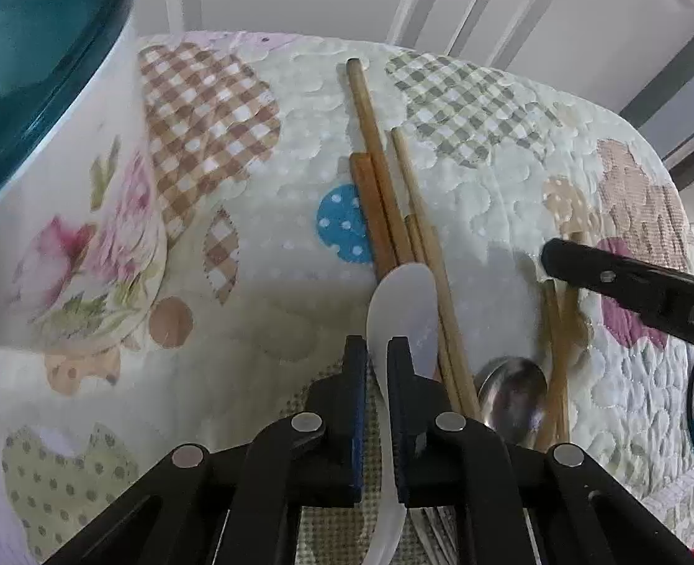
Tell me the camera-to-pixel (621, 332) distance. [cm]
18.6
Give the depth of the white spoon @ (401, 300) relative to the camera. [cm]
15.4
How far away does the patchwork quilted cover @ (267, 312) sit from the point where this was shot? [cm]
15.6
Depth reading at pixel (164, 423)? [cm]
13.3
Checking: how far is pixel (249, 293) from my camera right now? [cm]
15.7
